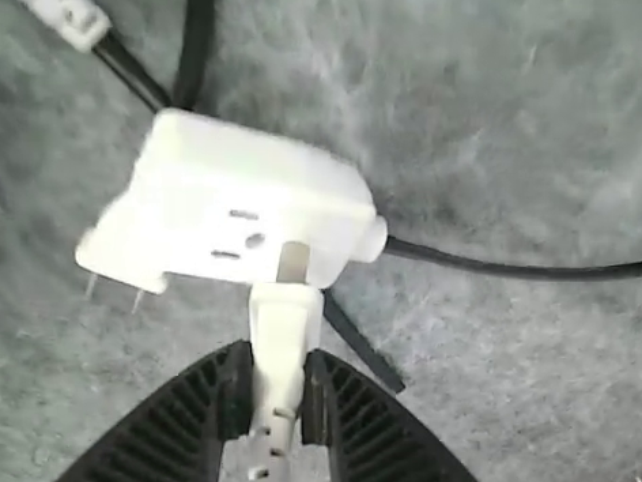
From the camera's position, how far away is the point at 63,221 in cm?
16.0

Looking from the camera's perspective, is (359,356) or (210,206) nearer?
(210,206)

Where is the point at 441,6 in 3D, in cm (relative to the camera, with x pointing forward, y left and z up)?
(13.1, -2.5, 4.9)

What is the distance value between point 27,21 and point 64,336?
0.091m

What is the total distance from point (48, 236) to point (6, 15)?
0.182 feet

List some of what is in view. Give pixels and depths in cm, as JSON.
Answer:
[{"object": "outlet socket", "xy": [230, 206], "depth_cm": 13.0}]

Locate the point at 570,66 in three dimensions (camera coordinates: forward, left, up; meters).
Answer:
(0.137, -0.055, 0.038)

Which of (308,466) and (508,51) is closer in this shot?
(508,51)

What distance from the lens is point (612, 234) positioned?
160mm

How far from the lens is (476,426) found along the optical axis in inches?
7.93

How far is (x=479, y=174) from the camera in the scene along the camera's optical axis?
5.96 inches

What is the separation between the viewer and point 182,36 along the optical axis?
135mm

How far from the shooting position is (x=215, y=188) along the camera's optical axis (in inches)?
4.98

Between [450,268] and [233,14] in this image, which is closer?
[233,14]

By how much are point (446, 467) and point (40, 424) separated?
0.526 ft

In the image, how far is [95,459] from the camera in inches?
3.60

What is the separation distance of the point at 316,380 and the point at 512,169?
0.236 feet

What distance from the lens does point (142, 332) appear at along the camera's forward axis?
0.181 meters
